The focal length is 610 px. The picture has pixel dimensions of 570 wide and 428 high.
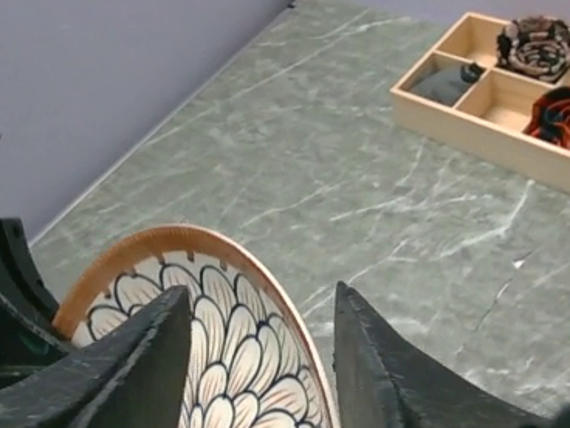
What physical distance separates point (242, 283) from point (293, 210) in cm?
43.9

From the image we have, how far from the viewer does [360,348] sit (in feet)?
0.337

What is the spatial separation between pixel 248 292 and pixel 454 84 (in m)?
0.500

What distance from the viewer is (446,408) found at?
75mm

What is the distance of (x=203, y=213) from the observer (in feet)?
2.359

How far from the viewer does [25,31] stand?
2.304 feet

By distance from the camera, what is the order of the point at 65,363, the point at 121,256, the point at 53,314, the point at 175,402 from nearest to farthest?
1. the point at 65,363
2. the point at 175,402
3. the point at 121,256
4. the point at 53,314

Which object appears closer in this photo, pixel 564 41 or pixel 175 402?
pixel 175 402

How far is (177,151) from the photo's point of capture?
803 millimetres

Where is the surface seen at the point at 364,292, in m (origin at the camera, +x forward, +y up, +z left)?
(0.595, -0.077, -0.078)

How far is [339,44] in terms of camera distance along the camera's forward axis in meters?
0.854

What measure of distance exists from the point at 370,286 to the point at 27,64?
477 mm

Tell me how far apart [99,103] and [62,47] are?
0.302ft

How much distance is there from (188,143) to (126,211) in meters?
0.125

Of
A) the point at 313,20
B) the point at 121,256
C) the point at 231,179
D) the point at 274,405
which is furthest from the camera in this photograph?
the point at 313,20

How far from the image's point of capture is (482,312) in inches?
21.64

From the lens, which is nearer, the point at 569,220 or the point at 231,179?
the point at 569,220

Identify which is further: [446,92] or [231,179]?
[231,179]

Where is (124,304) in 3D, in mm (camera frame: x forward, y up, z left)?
(292, -44, 77)

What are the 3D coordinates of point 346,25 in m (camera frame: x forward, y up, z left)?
(0.876, 0.269, -0.087)

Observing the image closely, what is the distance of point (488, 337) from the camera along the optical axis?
0.533 meters

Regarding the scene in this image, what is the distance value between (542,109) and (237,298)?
1.523 feet

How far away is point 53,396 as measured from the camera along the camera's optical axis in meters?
0.081
